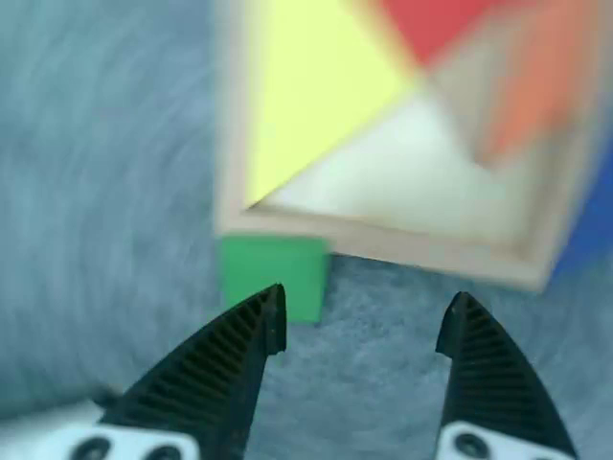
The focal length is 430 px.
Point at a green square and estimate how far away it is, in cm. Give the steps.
Location: (273, 273)
Edge pixels: (220, 275), (326, 281)
Size in pixels = sqrt((326 - 220)**2 + (281 - 275)**2) = 106 px
True size ~ 3.8 cm
Distance from the camera = focal length * true size / size in pixels = 430 * 3.8 / 106 = 15.4 cm
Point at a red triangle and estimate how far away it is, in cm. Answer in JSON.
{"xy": [441, 24], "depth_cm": 13.8}
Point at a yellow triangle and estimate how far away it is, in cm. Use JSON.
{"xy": [306, 86], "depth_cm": 14.3}
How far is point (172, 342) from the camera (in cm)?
17.3
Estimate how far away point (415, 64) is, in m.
0.141
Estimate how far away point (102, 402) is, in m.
0.181
